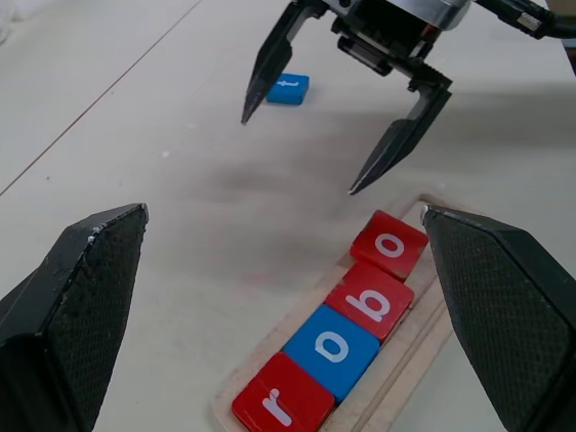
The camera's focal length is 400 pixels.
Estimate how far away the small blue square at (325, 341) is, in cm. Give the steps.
True size ≈ 3.2 cm
Opposite edges: (304, 323), (361, 374)
Size in pixels = sqrt((361 - 304)^2 + (374 - 323)^2) = 76 px
Depth = focal length * true size / size in pixels = 400 * 3.2 / 76 = 16.8 cm
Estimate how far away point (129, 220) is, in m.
0.09
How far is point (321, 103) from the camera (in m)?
0.32
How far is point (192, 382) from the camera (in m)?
0.17
